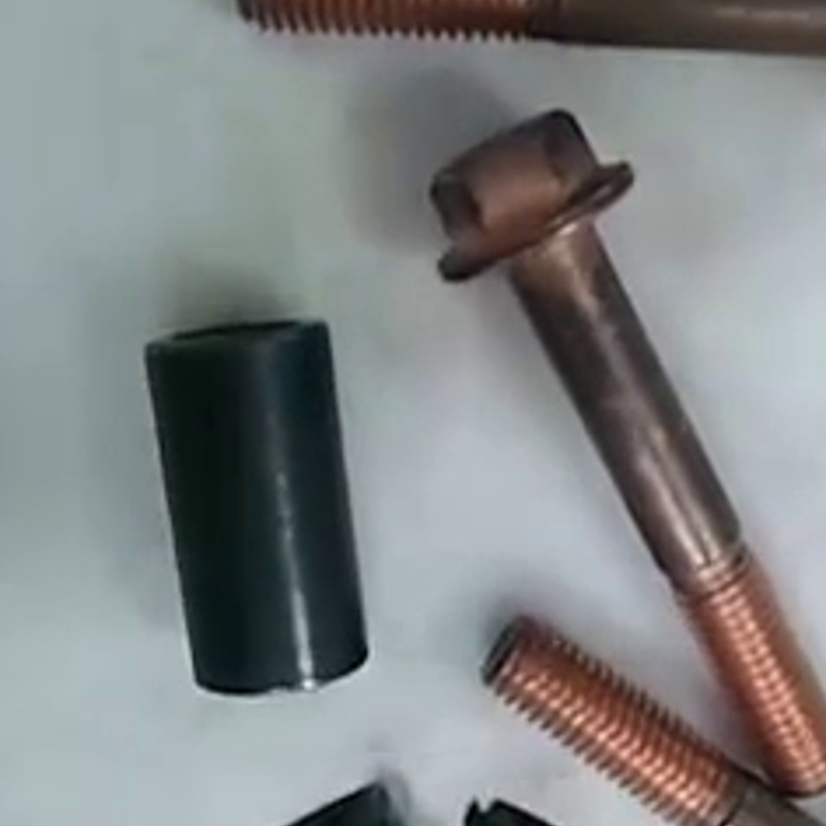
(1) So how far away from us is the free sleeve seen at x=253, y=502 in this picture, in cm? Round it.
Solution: 15 cm from the camera.
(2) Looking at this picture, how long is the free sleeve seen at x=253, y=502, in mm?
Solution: About 35 mm.
